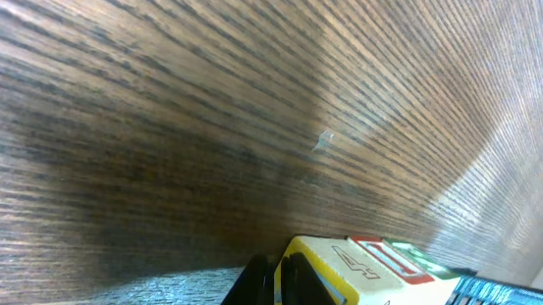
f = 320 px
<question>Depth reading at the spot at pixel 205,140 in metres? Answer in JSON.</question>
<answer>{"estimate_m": 0.075}</answer>
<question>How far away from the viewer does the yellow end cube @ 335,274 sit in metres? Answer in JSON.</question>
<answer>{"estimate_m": 0.092}</answer>
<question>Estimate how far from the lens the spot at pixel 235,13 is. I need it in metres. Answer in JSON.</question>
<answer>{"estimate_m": 0.068}</answer>
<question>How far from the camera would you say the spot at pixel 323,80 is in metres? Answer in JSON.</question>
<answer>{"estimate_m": 0.089}</answer>
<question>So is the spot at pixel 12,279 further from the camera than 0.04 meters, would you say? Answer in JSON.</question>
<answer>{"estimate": true}</answer>
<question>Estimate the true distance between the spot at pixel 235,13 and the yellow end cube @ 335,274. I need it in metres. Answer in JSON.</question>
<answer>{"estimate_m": 0.074}</answer>
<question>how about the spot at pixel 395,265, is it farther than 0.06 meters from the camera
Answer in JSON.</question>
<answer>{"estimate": true}</answer>
